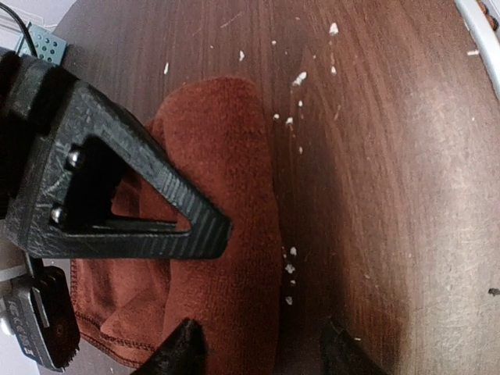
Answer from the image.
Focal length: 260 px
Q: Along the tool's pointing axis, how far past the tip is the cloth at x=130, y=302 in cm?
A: 3.4 centimetres
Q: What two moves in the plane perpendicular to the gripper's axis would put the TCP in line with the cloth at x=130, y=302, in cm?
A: left by 7.6 centimetres / down by 2.8 centimetres
